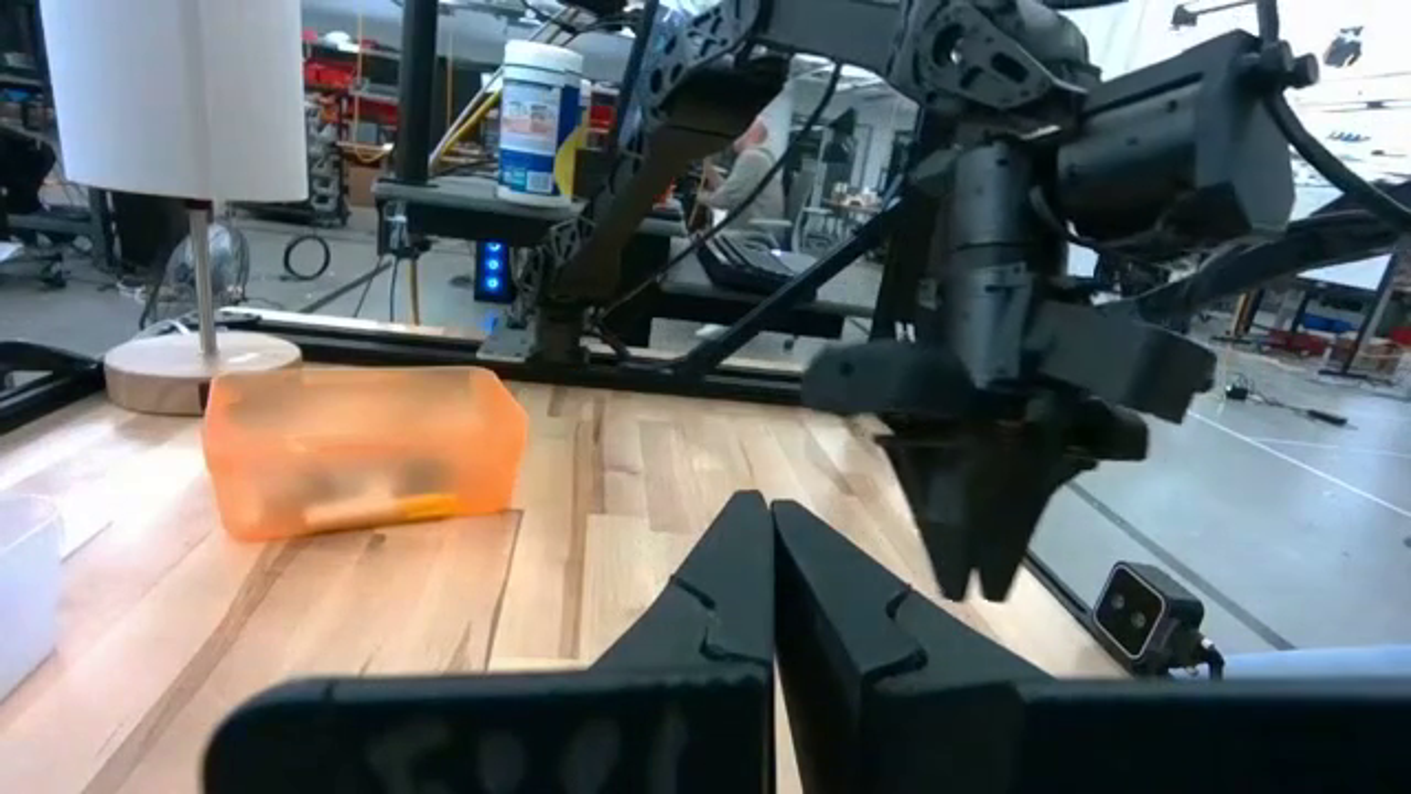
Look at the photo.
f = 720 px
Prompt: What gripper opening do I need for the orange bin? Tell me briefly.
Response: About 0.098 m across.

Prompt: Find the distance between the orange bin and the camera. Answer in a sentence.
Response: I'd estimate 0.420 m.

